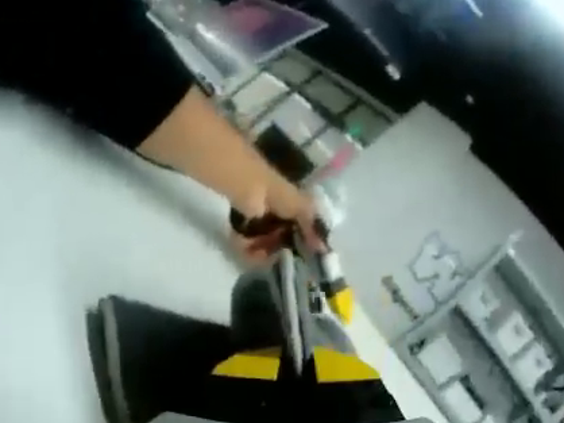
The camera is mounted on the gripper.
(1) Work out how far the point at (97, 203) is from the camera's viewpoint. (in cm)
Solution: 19.8
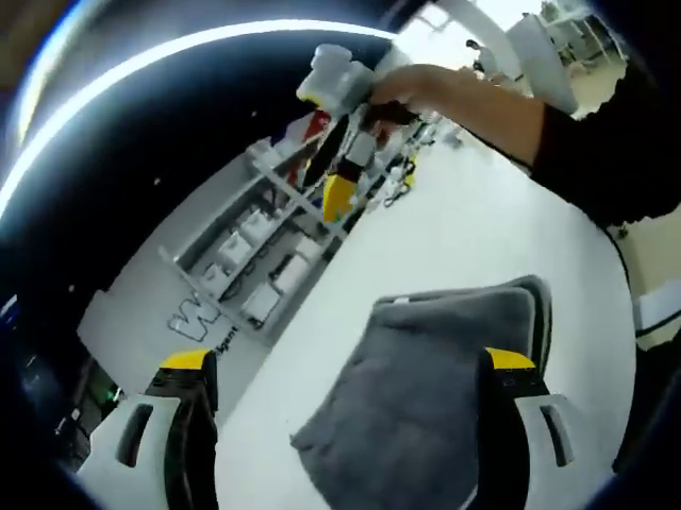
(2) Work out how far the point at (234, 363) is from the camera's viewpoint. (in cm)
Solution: 218.0
